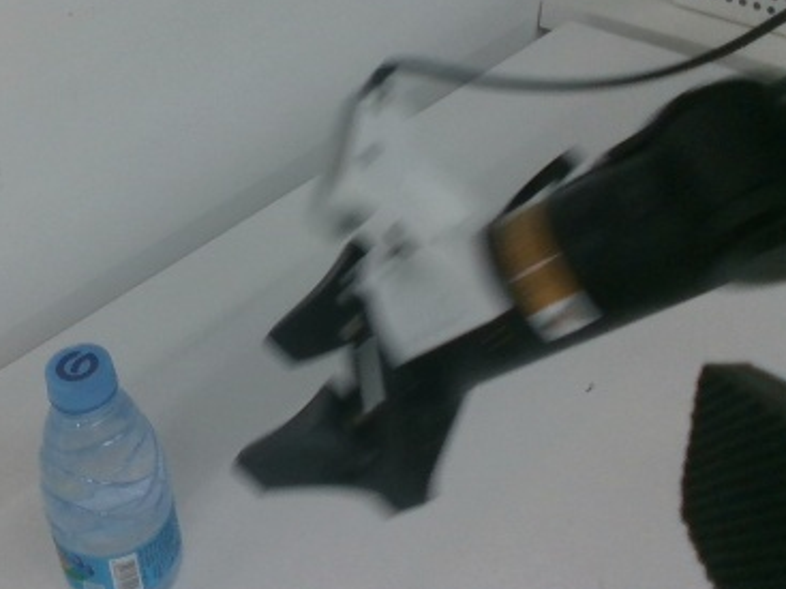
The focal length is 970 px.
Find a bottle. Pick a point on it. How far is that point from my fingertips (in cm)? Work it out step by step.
Where the fingertips would meet: pixel (305, 457), depth ≈ 11.9 cm
Bottle: pixel (106, 478), depth ≈ 46.2 cm
Forward = object depth - fingertip depth = 46.2 - 11.9 = 34.3 cm
Right of the fingertips ≈ -8.4 cm
Down from the fingertips ≈ 9.3 cm
Straight-line distance = √(forward² + right² + down²) = √(34.3² + (-8.4)² + 9.3²) = 36.5 cm
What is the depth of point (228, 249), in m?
0.742
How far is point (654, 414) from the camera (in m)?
0.595
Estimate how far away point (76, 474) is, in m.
0.460
